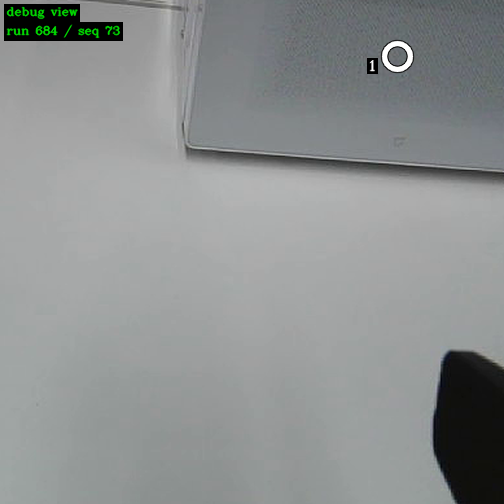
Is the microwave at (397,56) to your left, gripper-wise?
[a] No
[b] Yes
[a] No
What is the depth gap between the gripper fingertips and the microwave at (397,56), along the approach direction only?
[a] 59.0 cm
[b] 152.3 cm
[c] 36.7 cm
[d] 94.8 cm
[c] 36.7 cm
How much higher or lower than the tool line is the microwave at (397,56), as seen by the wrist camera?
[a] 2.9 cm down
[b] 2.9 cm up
[b] 2.9 cm up
